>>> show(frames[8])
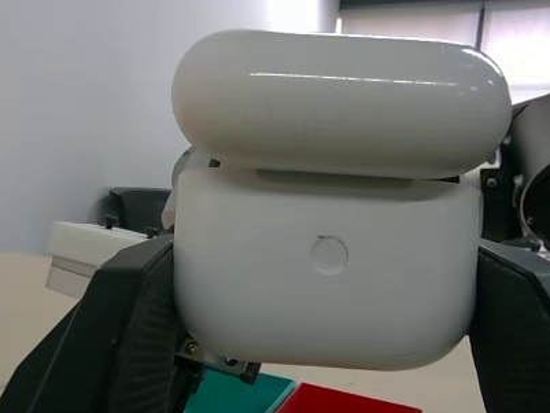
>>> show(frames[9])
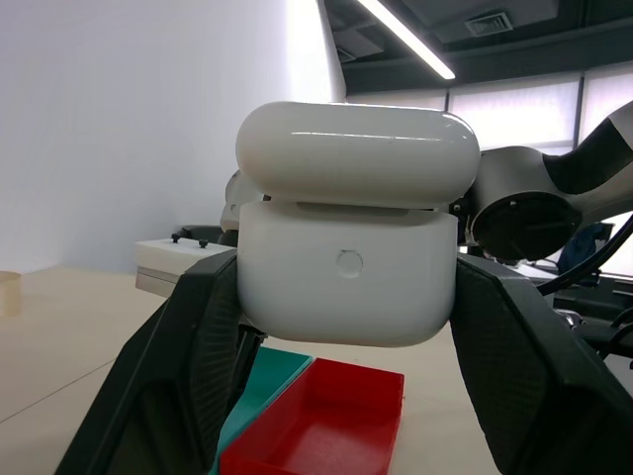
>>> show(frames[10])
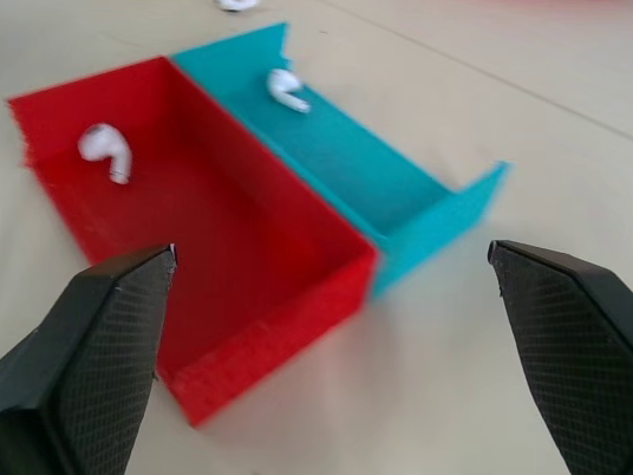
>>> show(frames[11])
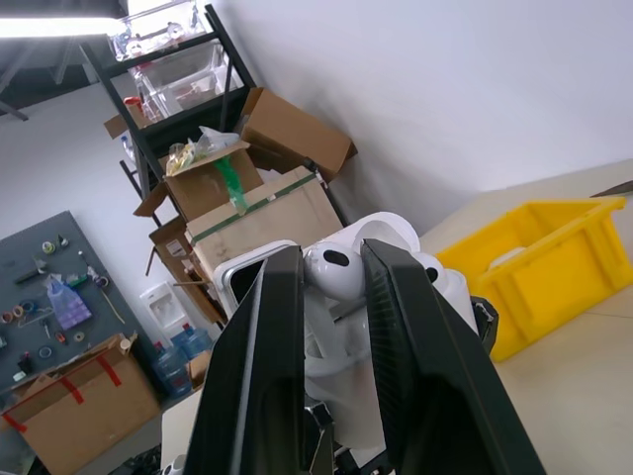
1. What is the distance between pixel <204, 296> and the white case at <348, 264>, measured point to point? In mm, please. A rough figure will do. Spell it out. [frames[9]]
thirty-one millimetres
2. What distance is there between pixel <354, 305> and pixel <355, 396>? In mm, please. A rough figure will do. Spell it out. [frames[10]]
thirty-three millimetres
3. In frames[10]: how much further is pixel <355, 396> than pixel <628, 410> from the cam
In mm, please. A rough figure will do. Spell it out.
one hundred millimetres
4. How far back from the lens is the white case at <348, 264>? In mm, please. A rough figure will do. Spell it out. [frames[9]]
eighty-four millimetres
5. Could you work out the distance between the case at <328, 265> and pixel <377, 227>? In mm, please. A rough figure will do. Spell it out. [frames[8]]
ten millimetres
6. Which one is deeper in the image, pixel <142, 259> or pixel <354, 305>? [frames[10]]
pixel <354, 305>
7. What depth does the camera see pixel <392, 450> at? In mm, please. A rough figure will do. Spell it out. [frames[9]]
two hundred sixty-nine millimetres
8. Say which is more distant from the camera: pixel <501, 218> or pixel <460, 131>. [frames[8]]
pixel <501, 218>
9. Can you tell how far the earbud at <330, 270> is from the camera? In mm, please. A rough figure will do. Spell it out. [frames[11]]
ninety-one millimetres
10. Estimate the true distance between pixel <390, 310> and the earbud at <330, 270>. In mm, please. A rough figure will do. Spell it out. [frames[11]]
twenty-four millimetres
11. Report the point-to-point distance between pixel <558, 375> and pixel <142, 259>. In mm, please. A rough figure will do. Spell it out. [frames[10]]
seventy-six millimetres
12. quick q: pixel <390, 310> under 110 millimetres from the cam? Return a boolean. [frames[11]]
true
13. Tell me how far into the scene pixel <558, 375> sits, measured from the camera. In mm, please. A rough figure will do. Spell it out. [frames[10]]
seventy-eight millimetres
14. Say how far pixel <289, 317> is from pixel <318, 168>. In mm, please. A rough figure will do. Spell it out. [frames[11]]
one thousand one hundred forty-six millimetres
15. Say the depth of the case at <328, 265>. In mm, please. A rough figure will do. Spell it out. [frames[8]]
eighty-four millimetres
